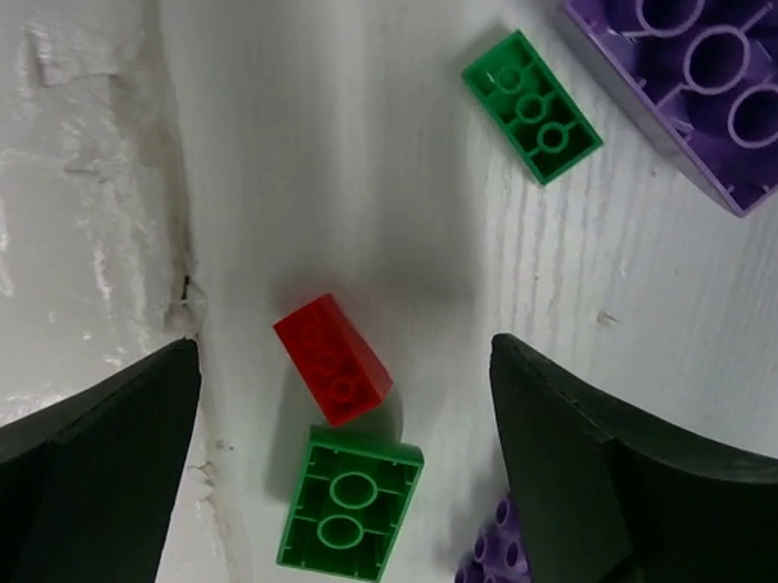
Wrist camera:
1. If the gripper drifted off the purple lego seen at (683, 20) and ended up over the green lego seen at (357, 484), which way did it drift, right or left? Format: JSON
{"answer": "left"}
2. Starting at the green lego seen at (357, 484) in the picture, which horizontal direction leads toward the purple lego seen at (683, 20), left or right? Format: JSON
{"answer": "right"}
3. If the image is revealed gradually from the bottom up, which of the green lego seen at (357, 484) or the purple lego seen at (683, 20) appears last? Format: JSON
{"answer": "the purple lego"}
